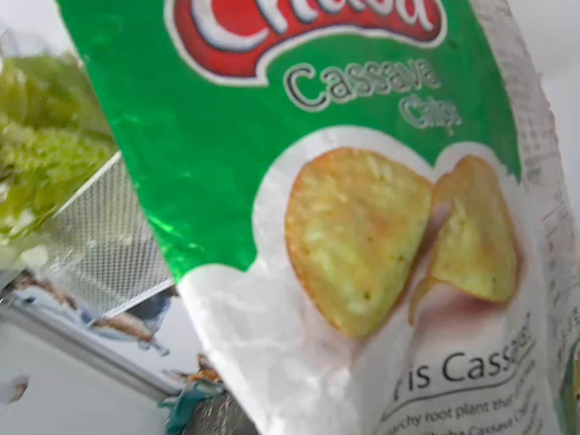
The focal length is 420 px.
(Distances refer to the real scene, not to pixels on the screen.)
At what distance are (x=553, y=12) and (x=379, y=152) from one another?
0.315m

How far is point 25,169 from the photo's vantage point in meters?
0.297

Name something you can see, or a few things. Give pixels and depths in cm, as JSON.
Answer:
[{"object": "Chuba bag", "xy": [321, 153], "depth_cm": 8.0}]

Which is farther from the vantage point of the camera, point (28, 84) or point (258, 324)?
point (28, 84)

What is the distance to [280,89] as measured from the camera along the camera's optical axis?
0.273ft

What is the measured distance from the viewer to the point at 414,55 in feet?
0.331

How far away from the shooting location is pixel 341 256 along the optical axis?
73 mm

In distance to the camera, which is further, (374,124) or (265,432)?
(374,124)

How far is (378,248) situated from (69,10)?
0.215 ft

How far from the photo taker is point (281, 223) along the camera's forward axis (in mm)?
73

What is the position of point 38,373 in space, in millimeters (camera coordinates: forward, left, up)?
(763, 454, -268)

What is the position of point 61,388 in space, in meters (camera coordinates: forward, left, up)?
(0.779, 0.426, -0.301)

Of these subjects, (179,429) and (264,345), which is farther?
(179,429)

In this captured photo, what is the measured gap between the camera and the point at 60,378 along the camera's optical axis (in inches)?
30.90

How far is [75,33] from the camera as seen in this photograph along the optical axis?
77 millimetres

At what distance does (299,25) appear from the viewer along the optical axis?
0.297ft

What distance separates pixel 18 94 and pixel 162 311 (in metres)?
0.458
